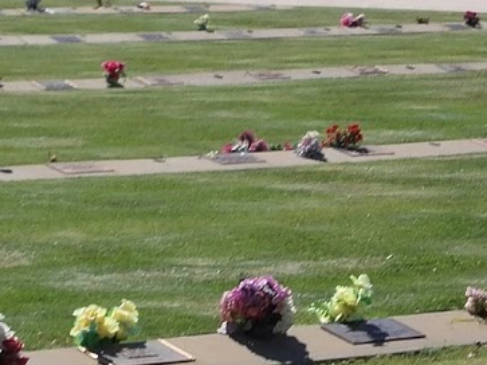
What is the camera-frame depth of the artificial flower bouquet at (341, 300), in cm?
841.0
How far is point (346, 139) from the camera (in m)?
14.094
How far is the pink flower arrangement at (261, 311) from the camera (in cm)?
805.5
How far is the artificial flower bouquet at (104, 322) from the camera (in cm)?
785.2
